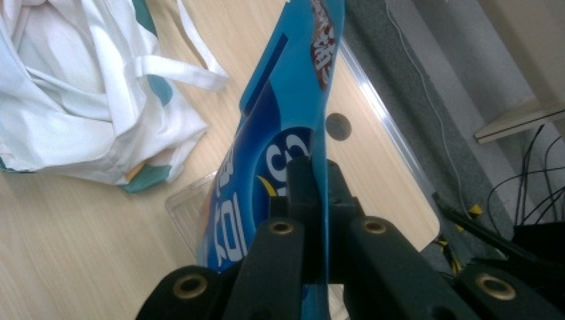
1. Find the distance between the spot at pixel (367, 126) and the spot at pixel (487, 136).
(A) 131 centimetres
(B) 367 centimetres
(C) 219 centimetres
(A) 131 centimetres
2. Estimate the real-world distance between the spot at pixel (19, 243) and the spot at pixel (388, 12).
(A) 320 centimetres
(B) 593 centimetres
(C) 93 centimetres
(D) 172 centimetres
(D) 172 centimetres
3. Compute the depth of the spot at pixel (367, 126) in camera coordinates.
(A) 34 centimetres
(B) 116 centimetres
(C) 77 centimetres
(D) 51 centimetres
(D) 51 centimetres
4. Which is nearest the camera out of the spot at pixel (499, 54) and the spot at pixel (19, 243)?
(A) the spot at pixel (19, 243)
(B) the spot at pixel (499, 54)
(A) the spot at pixel (19, 243)
5. Say which is more distant from the camera: the spot at pixel (487, 136) or the spot at pixel (71, 150).
(A) the spot at pixel (487, 136)
(B) the spot at pixel (71, 150)
(A) the spot at pixel (487, 136)
